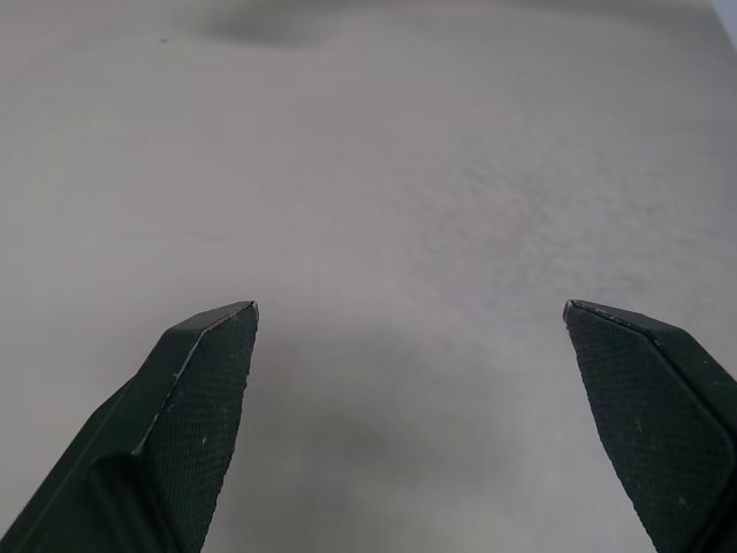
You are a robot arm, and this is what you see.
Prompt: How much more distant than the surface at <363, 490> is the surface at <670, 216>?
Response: about 104 mm

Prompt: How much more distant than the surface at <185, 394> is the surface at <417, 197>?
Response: about 163 mm

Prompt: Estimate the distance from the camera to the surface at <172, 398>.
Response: about 63 mm

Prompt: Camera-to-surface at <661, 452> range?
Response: about 69 mm

